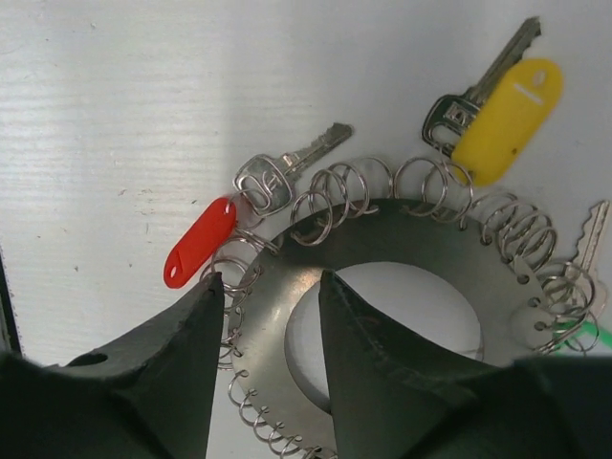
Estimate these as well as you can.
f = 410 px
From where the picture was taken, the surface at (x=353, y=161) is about 6.6 in away.
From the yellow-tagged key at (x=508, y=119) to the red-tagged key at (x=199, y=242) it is 5.1 in.
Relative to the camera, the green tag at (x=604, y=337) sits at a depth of 7.2 in.
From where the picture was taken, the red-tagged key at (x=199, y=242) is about 7.0 in away.
